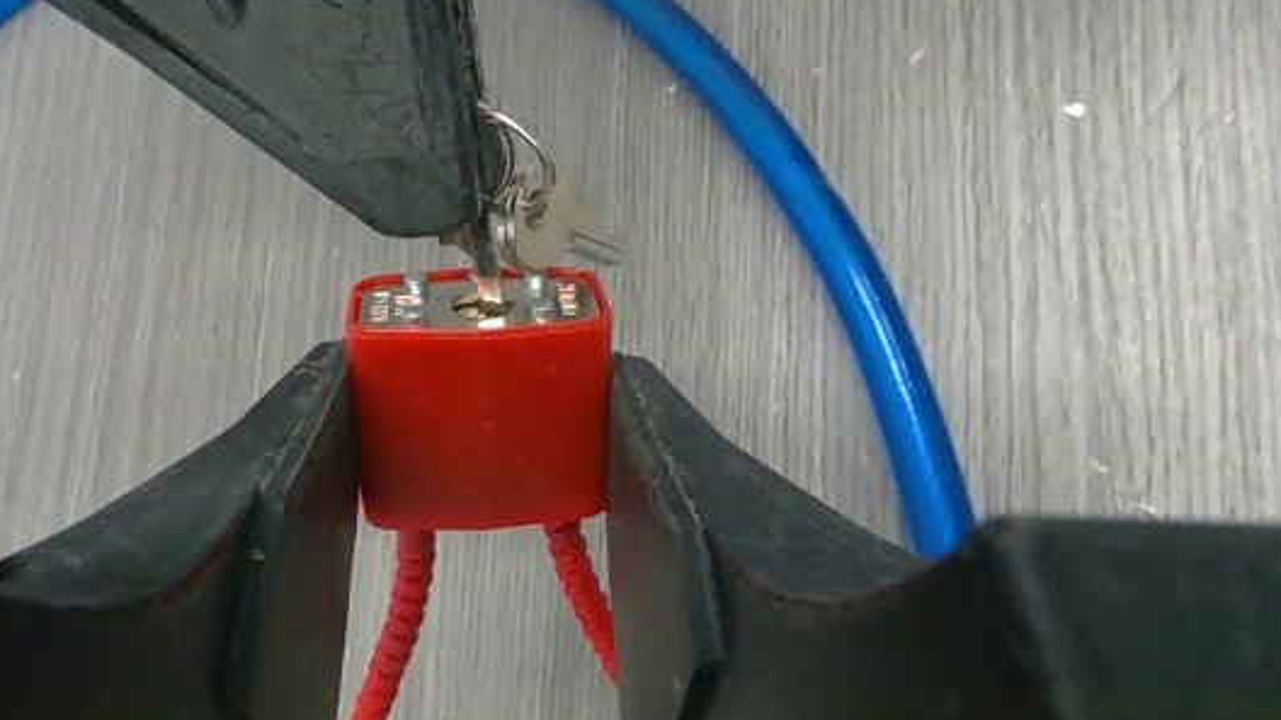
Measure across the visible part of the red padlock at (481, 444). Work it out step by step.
Real span ≈ 2.9 cm
Edge pixels: (478, 308), (483, 526)
Apparent span = √((483 - 478)² + (526 - 308)²) = 218 px
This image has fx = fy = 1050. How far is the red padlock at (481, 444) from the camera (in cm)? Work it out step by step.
Depth = focal length × real span / apparent span = 1050 × 2.9 / 218 = 14.0 cm
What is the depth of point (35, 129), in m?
0.37
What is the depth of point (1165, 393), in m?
0.19
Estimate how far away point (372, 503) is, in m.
0.14
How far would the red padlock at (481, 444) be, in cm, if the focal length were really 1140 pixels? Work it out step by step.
Depth = focal length × real span / apparent span = 1140 × 2.9 / 218 = 15.2 cm
